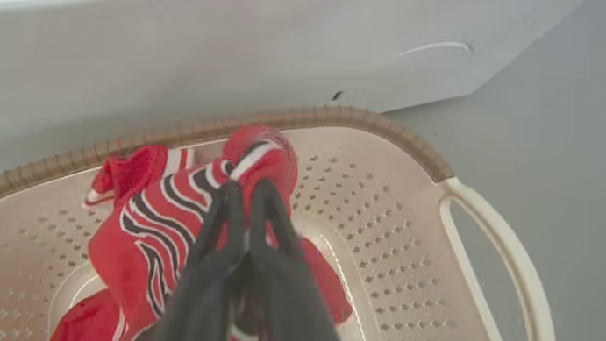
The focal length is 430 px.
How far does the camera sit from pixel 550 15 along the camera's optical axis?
11.75 inches

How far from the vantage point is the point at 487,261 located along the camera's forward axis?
1.347 ft

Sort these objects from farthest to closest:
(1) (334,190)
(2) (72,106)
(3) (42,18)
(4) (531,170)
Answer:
(4) (531,170) > (1) (334,190) > (2) (72,106) > (3) (42,18)

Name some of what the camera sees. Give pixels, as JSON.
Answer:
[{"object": "clothes", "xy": [153, 232]}, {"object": "basket", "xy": [487, 232]}]

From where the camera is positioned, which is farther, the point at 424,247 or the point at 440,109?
the point at 440,109

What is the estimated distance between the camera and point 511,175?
456 mm

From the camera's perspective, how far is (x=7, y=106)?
21.9 centimetres

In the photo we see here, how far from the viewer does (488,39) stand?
1.004 ft

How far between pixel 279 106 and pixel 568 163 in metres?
0.336

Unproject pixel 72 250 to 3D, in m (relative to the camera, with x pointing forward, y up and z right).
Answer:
(0.304, -0.060, -0.172)

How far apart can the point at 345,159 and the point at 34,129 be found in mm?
199

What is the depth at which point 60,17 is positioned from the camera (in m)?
0.175

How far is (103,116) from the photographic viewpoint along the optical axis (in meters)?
0.258

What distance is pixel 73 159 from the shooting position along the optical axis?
23.8 cm

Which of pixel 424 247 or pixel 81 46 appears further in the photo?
pixel 424 247

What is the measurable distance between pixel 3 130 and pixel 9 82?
2.04 inches

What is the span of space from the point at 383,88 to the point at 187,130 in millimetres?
157

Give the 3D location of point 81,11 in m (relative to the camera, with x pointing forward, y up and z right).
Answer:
(0.176, 0.069, -0.096)
